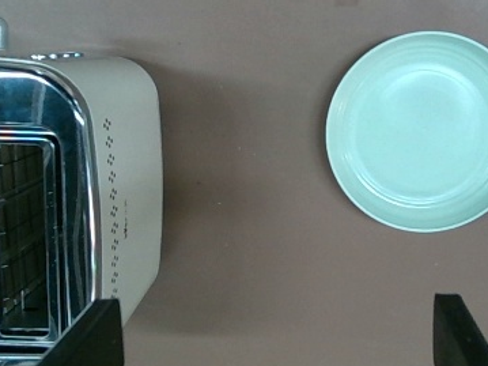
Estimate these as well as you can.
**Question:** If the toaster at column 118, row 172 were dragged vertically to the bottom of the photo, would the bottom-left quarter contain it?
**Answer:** yes

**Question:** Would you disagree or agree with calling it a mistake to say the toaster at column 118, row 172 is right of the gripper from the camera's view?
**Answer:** agree

